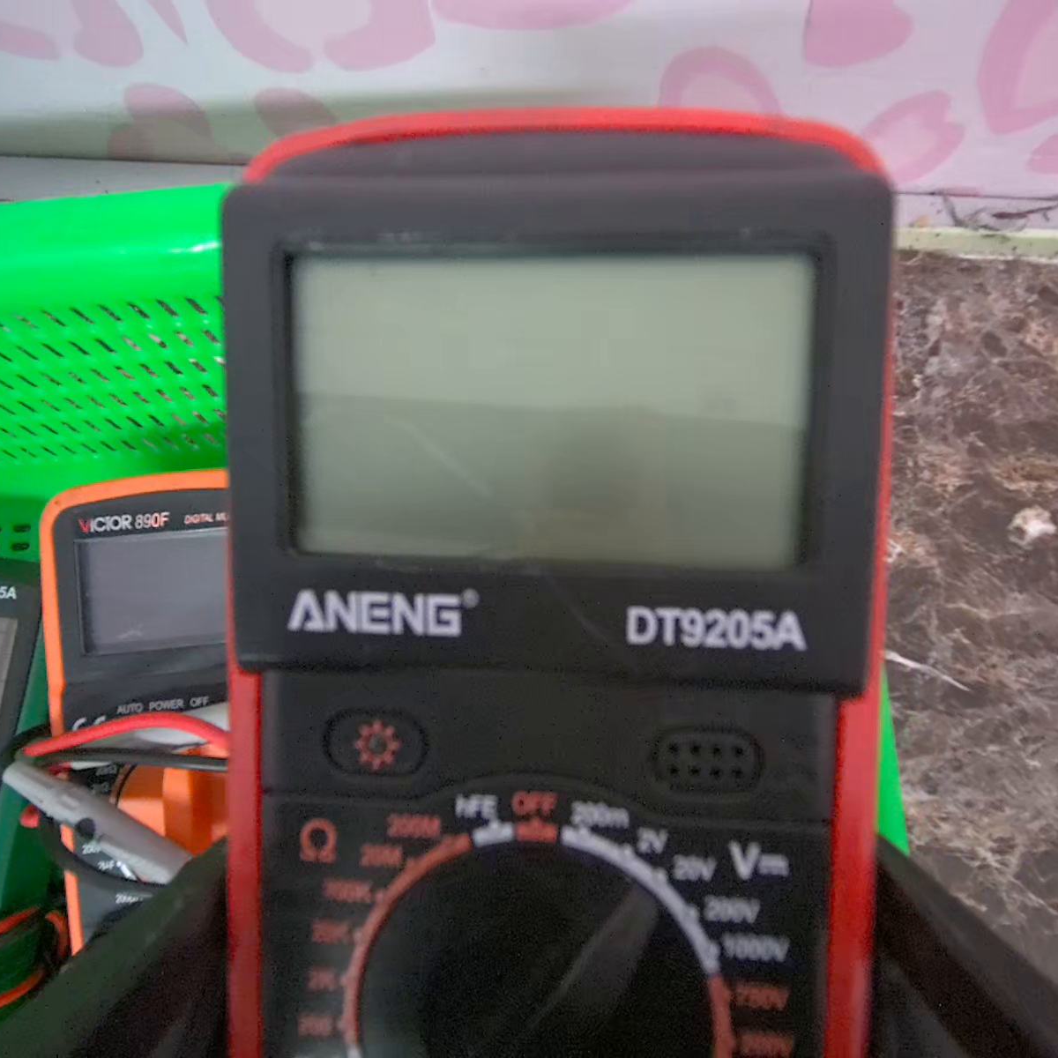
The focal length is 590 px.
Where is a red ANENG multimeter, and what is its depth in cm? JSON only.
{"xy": [562, 314], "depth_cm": 6.8}
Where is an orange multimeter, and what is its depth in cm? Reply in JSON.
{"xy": [132, 538], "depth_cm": 17.2}
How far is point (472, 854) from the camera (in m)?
0.073
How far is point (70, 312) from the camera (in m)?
0.146
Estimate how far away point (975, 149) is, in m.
0.229
